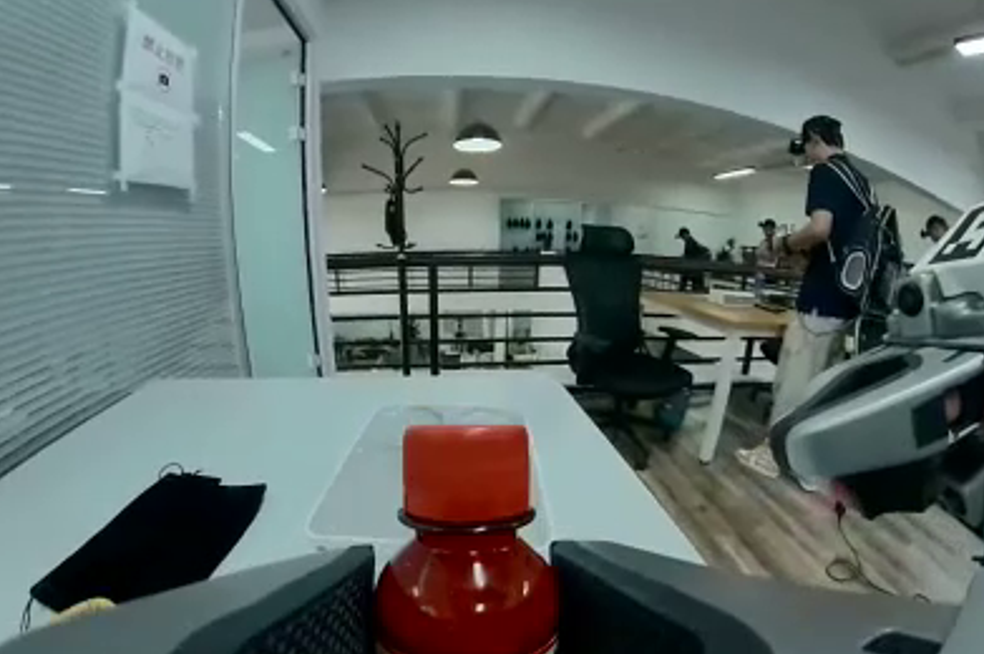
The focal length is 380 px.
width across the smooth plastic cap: 2.7 cm.
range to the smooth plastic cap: 7.7 cm.
